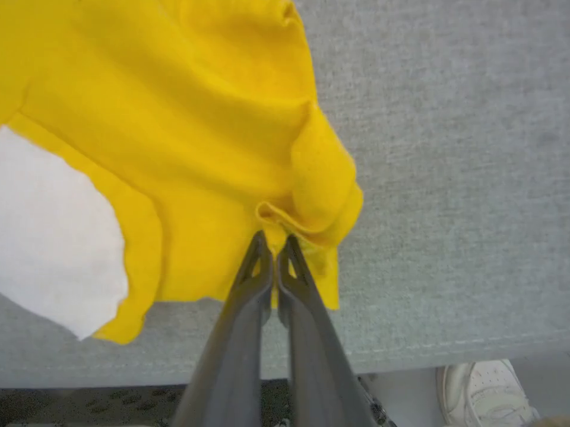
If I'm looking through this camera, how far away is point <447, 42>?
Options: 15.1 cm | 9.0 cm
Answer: 9.0 cm
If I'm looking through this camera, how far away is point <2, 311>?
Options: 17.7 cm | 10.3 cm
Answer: 10.3 cm
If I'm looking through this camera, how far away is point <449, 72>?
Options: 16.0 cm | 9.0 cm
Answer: 9.0 cm
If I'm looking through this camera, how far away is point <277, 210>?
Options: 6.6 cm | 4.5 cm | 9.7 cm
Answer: 9.7 cm
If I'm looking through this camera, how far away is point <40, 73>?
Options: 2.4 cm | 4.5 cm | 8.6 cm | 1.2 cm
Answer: 8.6 cm
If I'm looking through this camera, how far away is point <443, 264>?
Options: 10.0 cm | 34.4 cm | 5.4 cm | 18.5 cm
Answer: 10.0 cm
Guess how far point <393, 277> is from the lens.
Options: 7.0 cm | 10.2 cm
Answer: 10.2 cm
